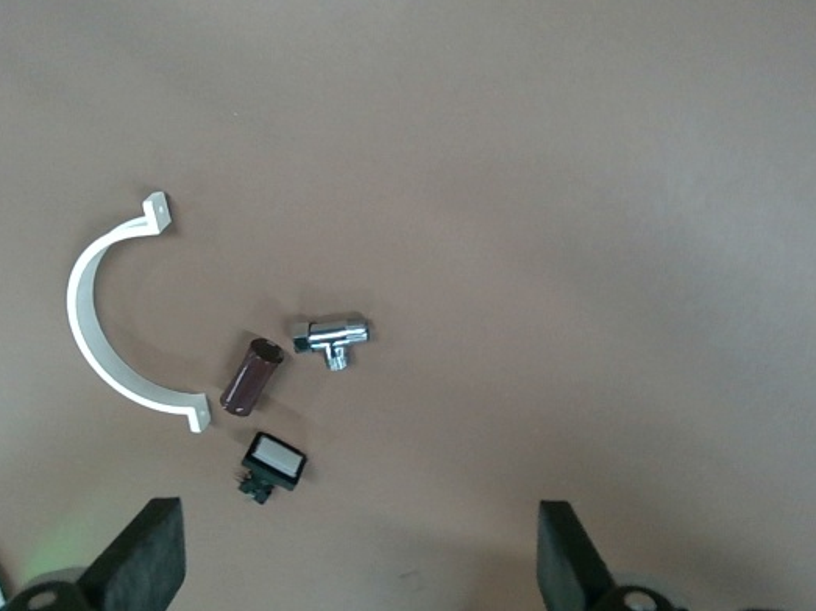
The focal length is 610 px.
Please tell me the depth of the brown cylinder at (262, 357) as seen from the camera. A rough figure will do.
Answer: 0.48 meters
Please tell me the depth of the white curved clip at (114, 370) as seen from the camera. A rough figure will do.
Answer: 0.50 meters
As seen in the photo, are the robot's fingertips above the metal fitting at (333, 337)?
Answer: no
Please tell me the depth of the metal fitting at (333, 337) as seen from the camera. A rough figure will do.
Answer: 0.47 meters
